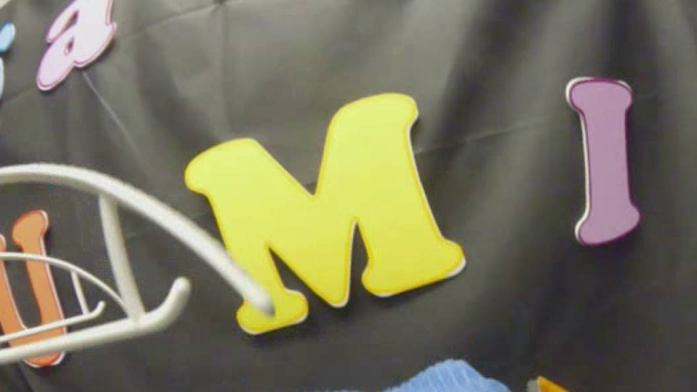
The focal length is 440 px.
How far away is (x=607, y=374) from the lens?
1.933 ft

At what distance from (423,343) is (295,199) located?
1.017 feet

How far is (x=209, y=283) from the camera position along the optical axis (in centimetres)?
63.5

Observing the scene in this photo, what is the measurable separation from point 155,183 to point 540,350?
0.691 meters

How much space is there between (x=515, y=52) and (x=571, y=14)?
0.149 metres

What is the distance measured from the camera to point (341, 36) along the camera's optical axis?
0.657m

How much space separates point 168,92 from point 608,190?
0.751m

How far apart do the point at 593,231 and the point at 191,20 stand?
0.813 meters

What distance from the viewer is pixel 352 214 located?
0.620 metres

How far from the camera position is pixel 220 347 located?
0.628 metres

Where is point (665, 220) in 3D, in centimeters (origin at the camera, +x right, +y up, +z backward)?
(53.2, -4.5, -58.0)

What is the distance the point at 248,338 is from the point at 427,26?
2.040 feet

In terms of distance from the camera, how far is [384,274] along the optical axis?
615 millimetres

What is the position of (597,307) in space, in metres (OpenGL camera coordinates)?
(0.401, -0.214, -0.596)

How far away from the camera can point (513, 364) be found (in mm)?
606

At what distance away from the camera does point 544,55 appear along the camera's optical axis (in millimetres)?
616

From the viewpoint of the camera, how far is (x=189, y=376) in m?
0.613

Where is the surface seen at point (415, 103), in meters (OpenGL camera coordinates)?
(0.095, 0.159, -0.630)
